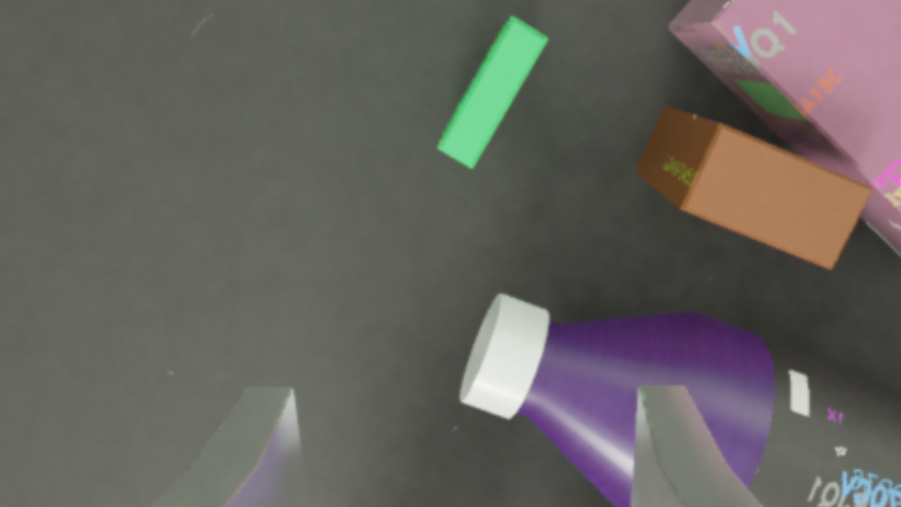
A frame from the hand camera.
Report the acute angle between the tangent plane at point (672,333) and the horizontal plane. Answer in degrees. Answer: 75°.
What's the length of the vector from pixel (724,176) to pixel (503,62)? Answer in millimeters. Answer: 54 millimetres.
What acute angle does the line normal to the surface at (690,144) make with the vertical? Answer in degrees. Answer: 90°.
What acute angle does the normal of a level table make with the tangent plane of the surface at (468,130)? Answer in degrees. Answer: 90°.
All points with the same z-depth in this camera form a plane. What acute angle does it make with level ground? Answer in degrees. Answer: 14°.
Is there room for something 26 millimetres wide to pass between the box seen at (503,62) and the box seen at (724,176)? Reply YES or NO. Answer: YES.
